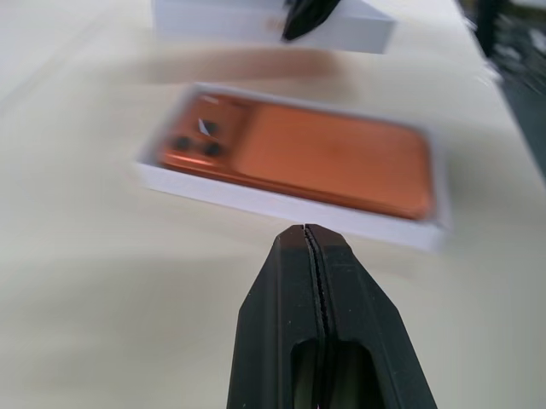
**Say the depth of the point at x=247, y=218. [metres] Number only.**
0.196

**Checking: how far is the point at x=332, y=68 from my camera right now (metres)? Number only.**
0.300

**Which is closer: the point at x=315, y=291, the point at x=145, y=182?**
point at x=315, y=291

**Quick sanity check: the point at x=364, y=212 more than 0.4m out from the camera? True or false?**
False

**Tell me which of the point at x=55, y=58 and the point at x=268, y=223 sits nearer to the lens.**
point at x=268, y=223

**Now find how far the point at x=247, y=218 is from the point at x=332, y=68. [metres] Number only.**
0.180

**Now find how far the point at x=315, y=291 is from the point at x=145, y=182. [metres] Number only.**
0.167

